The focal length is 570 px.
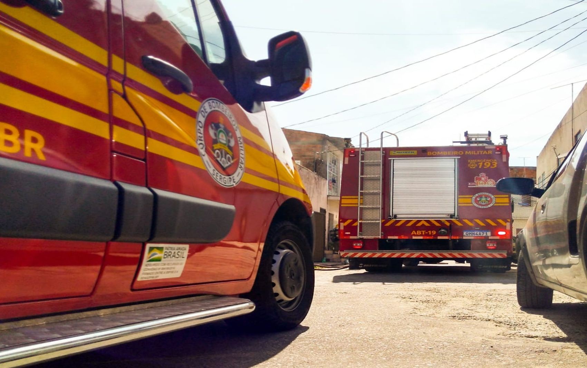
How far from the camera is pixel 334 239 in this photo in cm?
1476

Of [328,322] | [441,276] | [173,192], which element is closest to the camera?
[173,192]

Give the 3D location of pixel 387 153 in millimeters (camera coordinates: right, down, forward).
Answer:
(1872, -612, 11359)

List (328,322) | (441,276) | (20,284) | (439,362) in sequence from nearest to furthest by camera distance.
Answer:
(20,284) < (439,362) < (328,322) < (441,276)

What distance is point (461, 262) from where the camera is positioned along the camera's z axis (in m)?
11.7

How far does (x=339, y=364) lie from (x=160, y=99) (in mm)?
1656

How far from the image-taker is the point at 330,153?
31.3 meters

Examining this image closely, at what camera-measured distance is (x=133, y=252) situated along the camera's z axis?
2232 millimetres

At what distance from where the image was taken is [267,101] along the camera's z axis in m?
3.47

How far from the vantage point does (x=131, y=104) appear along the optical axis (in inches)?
89.2

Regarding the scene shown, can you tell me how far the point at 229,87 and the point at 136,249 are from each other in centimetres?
133

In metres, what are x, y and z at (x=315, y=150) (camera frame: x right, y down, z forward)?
(1.15, -1.77, 30.55)

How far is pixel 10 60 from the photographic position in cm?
169

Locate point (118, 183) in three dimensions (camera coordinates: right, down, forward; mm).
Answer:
(-642, -3, 2096)

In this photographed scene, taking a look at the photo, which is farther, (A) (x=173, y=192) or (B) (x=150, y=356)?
(B) (x=150, y=356)

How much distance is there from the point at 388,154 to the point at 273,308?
8040 mm

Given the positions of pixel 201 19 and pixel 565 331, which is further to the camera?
pixel 565 331

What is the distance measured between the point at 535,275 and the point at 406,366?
225 cm

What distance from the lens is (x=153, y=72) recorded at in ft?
8.07

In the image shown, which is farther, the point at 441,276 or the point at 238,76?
the point at 441,276

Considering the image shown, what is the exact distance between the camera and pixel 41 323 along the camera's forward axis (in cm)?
187

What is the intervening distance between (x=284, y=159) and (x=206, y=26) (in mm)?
1191

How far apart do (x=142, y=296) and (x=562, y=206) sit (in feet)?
8.80
